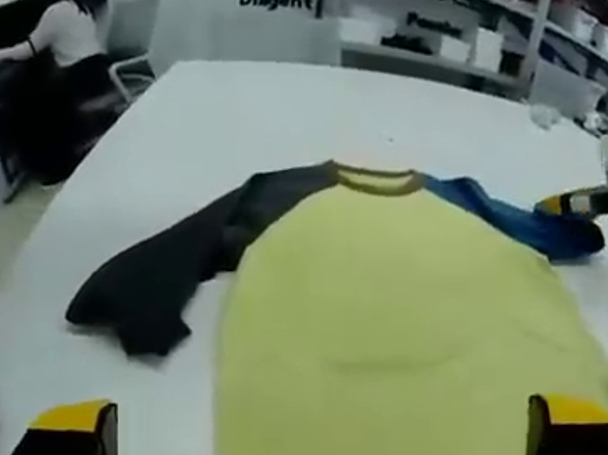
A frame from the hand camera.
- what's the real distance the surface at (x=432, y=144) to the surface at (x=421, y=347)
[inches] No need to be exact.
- Straight line: 18 inches.
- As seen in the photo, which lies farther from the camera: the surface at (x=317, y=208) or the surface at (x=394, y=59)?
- It's the surface at (x=394, y=59).
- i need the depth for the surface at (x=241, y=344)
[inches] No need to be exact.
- 10 inches.
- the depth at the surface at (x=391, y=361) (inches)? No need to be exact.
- Estimated at 10 inches.
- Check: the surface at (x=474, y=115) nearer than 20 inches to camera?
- no
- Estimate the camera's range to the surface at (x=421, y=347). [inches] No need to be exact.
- 10 inches from the camera.
